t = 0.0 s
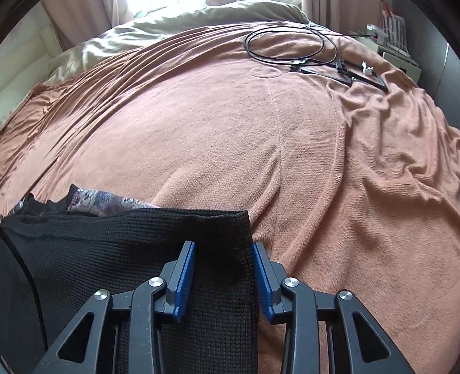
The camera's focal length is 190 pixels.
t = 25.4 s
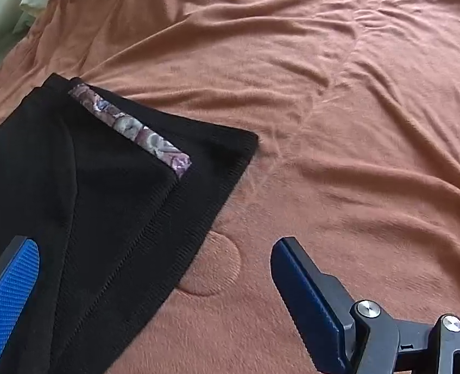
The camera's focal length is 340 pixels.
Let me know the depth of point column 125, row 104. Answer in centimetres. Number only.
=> 38.8
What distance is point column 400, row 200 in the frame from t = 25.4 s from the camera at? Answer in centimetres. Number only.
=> 30.2
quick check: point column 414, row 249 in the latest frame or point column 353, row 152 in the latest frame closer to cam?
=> point column 414, row 249 in the latest frame
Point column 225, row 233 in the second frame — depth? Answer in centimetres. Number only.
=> 30.3
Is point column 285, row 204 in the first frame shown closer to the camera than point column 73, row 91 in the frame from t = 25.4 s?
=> yes
